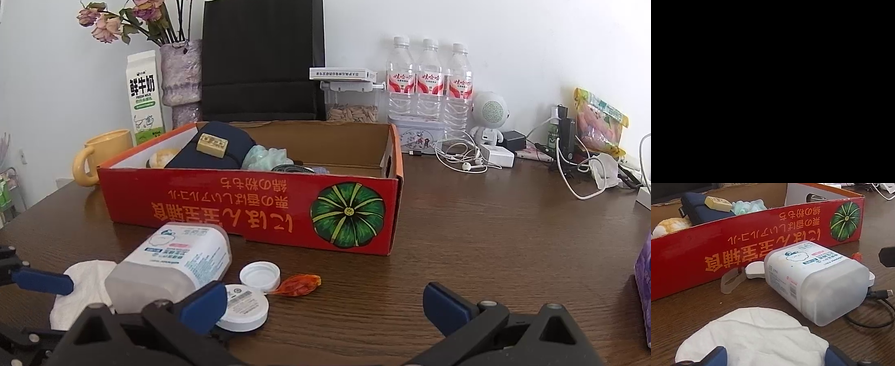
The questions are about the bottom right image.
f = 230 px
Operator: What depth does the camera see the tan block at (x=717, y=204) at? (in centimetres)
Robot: 27.3 centimetres
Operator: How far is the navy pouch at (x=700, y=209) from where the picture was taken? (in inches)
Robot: 10.5 inches
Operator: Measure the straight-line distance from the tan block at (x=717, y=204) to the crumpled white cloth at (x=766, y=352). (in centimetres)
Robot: 21.0 centimetres
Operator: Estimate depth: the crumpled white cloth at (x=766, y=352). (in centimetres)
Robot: 14.8 centimetres
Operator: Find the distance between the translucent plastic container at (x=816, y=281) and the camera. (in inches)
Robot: 6.9 inches
